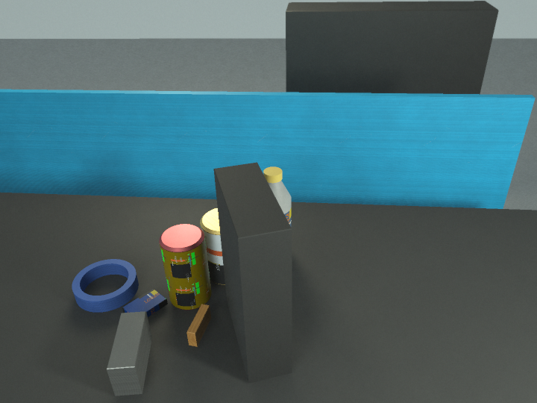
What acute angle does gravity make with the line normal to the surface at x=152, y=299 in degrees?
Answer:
about 0°
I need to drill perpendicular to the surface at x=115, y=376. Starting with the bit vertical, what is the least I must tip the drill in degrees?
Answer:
about 90°
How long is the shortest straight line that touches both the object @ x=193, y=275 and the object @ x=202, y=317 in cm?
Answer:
about 2 cm
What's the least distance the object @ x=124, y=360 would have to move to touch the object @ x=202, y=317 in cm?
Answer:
about 5 cm
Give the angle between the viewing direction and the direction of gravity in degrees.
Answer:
about 57°
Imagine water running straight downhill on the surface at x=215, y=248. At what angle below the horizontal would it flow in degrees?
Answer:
about 90°
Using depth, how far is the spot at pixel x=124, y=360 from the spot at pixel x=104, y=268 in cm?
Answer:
about 25 cm
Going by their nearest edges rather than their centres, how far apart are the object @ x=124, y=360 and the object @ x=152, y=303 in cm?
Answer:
about 3 cm
